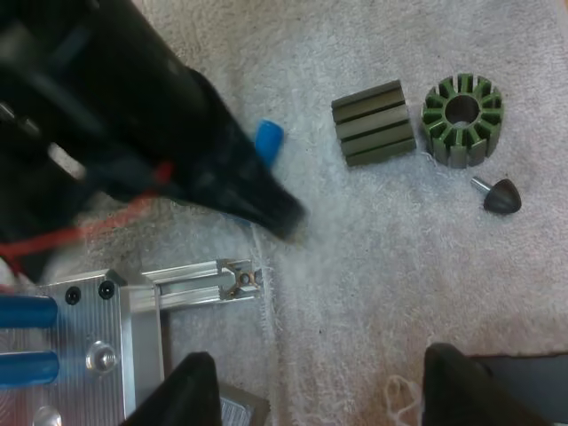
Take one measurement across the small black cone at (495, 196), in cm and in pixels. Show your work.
Actual size ≈ 1.6 cm
Edges: (494, 213), (496, 182)
Size in the image = √((496 - 494)² + (213 - 182)²) = 31 px
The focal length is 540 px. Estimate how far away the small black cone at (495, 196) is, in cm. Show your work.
Distance from the camera = focal length × actual size / size in the image = 540 × 1.6 / 31 = 27.9 cm
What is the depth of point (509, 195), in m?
0.29
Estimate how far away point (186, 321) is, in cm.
34.6
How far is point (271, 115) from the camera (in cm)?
35.3
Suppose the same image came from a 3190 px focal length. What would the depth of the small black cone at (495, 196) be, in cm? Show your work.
Distance from the camera = focal length × actual size / size in the image = 3190 × 1.6 / 31 = 164.6 cm
